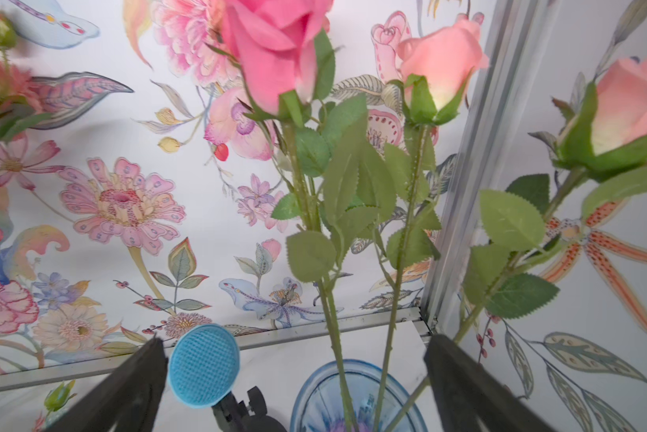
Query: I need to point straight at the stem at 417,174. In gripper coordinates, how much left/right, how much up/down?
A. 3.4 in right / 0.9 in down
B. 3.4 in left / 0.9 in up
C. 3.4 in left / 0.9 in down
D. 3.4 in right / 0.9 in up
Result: D
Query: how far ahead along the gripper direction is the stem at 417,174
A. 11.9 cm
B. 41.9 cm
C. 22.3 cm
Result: A
